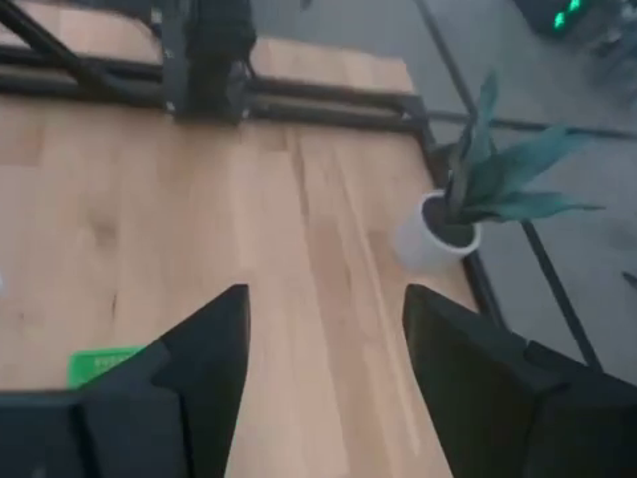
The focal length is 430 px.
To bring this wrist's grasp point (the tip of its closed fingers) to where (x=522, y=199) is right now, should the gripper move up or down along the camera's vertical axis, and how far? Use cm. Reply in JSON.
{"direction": "up", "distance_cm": 6.1}

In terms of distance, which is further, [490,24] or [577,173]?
[490,24]

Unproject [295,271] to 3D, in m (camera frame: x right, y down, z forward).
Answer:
(-0.031, 0.041, 0.543)

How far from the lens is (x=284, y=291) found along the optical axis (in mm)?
524

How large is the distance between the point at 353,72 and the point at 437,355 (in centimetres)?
72.9

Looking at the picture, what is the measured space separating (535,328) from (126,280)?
176.9cm

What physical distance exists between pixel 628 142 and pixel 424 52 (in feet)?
4.62

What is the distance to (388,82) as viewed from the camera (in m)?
0.76

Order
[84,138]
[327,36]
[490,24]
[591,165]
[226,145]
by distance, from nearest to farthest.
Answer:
[84,138]
[226,145]
[327,36]
[591,165]
[490,24]

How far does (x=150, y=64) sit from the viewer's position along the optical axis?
0.58 meters

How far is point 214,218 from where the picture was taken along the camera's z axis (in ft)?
1.75

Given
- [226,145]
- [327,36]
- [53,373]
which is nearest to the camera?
[53,373]

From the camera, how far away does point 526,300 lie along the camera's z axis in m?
1.88

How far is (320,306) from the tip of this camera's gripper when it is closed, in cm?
43.1

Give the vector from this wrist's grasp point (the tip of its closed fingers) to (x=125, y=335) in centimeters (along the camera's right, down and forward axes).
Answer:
(-20.1, 8.2, 32.0)

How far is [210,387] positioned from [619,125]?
11.182ft

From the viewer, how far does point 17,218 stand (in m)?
0.44

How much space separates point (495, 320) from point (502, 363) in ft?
1.89

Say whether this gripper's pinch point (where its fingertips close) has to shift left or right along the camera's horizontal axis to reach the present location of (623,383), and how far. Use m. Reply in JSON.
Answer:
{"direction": "right", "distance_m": 0.043}

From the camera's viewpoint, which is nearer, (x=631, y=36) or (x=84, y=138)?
(x=84, y=138)

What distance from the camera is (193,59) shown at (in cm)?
53.0

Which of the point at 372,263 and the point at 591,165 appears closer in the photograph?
the point at 372,263

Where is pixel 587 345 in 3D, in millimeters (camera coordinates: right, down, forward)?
(1087, 435, 1848)

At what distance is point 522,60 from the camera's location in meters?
2.77

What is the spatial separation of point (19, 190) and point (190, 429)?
0.51 meters

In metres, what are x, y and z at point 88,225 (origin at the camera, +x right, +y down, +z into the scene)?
(-0.264, -0.016, 0.468)

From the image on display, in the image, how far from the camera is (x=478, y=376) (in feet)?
0.24
